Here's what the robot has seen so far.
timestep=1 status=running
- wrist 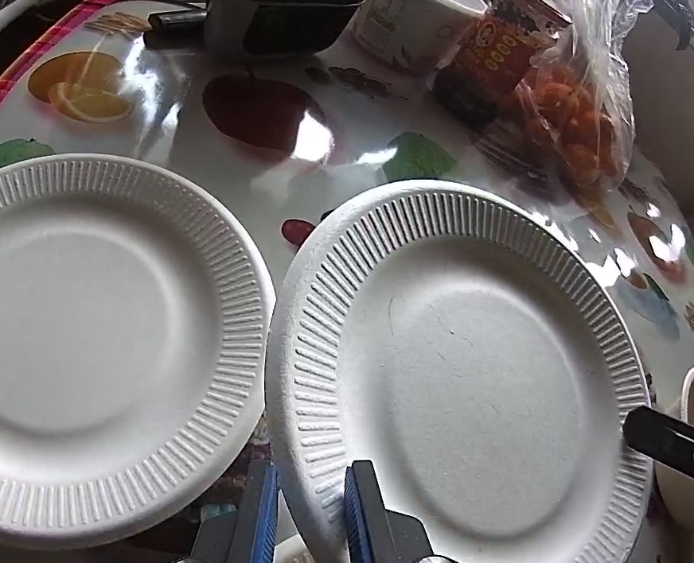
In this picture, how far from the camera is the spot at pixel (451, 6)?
The spot at pixel (451, 6) sits about 0.357 metres away.
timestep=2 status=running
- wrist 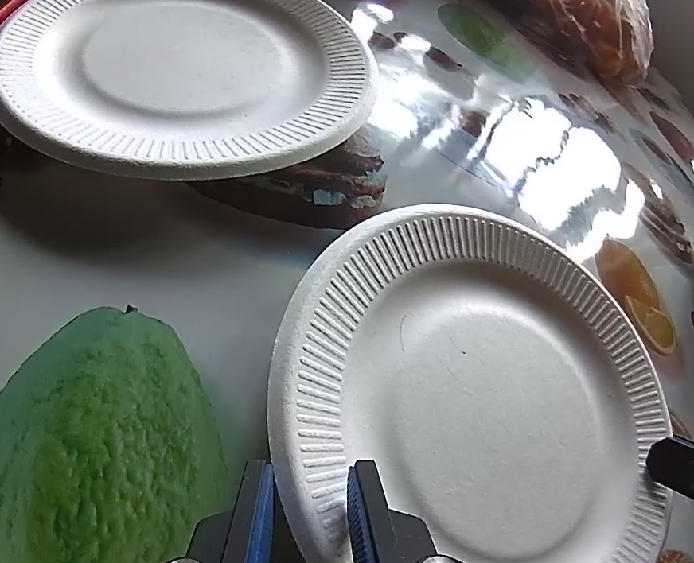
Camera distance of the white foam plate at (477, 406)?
That's 0.163 metres.
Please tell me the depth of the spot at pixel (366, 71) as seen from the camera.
Somewhere near 0.212 metres.
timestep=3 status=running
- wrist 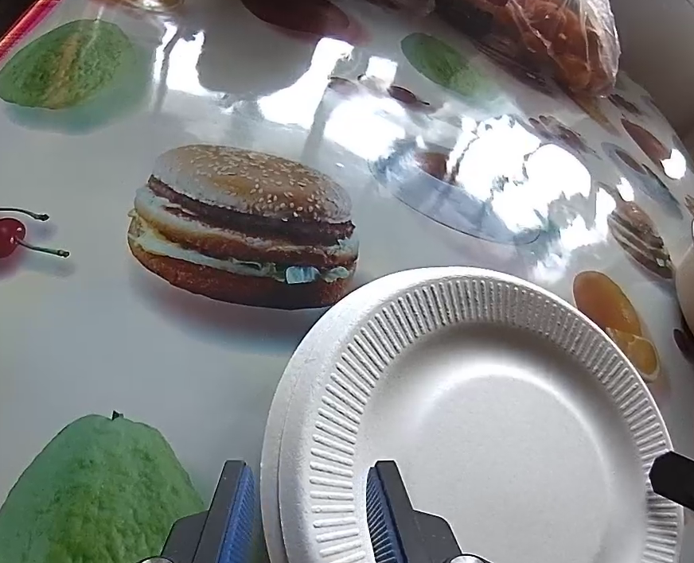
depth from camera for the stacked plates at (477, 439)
I'd say 0.164 metres.
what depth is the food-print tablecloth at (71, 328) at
I'd say 0.145 metres.
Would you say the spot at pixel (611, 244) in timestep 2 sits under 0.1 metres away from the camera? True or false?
false
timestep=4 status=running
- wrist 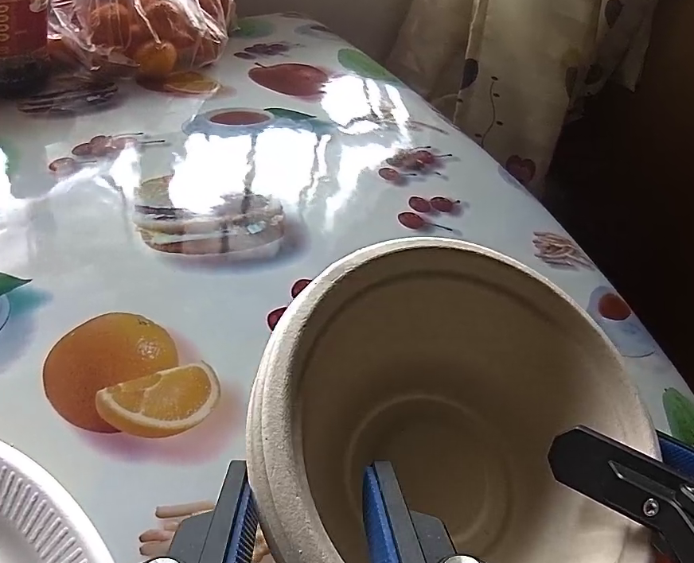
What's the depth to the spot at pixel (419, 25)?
Depth: 0.738 metres.
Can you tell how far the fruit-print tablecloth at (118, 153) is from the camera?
It's about 0.316 metres away.
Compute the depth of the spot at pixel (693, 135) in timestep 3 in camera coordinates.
Depth: 0.741 metres.
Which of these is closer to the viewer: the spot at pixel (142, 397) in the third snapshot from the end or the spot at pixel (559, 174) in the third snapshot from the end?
The spot at pixel (142, 397) in the third snapshot from the end is closer.
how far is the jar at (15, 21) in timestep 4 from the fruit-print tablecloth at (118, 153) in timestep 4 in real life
About 0.175 metres apart.
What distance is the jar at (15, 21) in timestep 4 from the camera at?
It's about 0.299 metres away.
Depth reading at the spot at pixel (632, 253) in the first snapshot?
Depth: 0.438 metres.
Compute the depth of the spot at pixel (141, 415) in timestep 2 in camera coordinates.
Estimated at 0.126 metres.
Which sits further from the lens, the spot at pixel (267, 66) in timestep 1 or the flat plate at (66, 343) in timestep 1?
The spot at pixel (267, 66) in timestep 1, I'd say.
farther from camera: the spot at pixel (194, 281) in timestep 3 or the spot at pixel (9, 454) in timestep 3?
The spot at pixel (194, 281) in timestep 3, it's more distant.
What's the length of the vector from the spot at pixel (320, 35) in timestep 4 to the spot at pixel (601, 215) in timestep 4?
I'd say 0.716 metres.
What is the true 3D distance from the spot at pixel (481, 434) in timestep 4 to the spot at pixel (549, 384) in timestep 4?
It's about 0.031 metres.
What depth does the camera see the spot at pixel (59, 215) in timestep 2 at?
Around 0.144 metres.
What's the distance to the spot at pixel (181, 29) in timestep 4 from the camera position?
Roughly 0.403 metres from the viewpoint.
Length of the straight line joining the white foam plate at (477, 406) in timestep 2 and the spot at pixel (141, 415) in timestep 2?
Straight line: 0.111 metres.
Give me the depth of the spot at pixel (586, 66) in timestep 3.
It's 0.452 metres away.
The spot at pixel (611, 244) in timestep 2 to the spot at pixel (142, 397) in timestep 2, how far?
Around 0.271 metres, point to point.
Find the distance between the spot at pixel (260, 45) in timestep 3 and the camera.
0.277 metres, roughly.
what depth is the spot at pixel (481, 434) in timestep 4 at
The camera is 0.169 metres from the spot at pixel (481, 434) in timestep 4.
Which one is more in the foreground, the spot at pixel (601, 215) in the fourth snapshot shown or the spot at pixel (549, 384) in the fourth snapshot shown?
Pretty sure it's the spot at pixel (549, 384) in the fourth snapshot shown.
